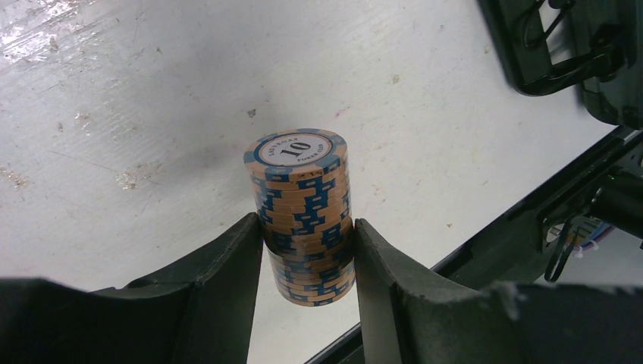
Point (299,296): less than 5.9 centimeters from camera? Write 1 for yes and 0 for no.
0
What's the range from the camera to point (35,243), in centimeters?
15.8 centimeters.
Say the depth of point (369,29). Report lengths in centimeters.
18.6 centimeters.
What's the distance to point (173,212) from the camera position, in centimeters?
18.2 centimeters.
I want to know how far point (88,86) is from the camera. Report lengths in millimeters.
141 millimeters.
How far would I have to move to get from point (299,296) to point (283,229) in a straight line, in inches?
1.5 inches.
